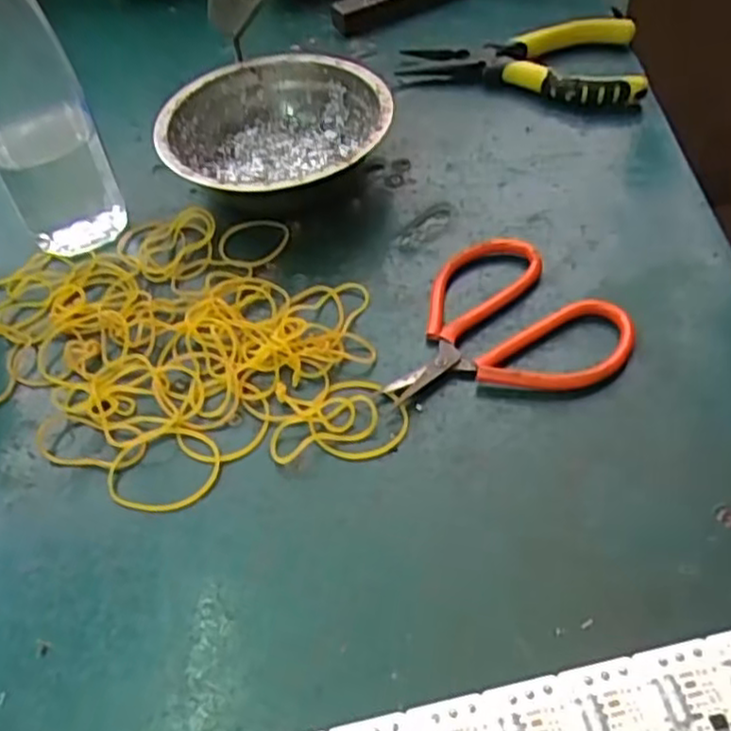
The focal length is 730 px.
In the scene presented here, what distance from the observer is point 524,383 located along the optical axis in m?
0.32

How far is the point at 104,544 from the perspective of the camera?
0.28 m

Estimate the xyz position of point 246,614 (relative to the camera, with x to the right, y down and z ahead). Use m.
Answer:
(-0.043, 0.090, 0.263)

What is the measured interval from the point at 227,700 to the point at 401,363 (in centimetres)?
15.5

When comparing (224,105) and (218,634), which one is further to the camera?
(224,105)

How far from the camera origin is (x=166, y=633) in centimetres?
26.1

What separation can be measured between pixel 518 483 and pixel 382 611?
74mm

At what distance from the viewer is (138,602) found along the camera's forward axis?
0.27 metres

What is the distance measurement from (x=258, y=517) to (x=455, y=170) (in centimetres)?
23.0

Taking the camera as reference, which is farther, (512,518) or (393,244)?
(393,244)

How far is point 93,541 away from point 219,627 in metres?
0.07

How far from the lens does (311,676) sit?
0.25 meters

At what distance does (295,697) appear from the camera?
24.4cm

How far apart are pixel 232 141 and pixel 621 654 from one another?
331 mm

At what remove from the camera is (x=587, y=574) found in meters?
0.26

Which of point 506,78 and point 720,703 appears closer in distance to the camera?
point 720,703

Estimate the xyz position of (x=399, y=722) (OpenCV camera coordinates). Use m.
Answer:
(0.011, 0.115, 0.236)

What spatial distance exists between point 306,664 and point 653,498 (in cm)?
14.3

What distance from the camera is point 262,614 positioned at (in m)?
0.26

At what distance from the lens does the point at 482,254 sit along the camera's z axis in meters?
0.36

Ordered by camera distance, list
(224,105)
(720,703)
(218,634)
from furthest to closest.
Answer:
(224,105), (218,634), (720,703)

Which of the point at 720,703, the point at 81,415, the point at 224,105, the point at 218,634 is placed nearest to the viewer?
the point at 720,703

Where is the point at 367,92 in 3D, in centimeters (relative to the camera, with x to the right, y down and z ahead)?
(0.1, -15.2, 40.6)
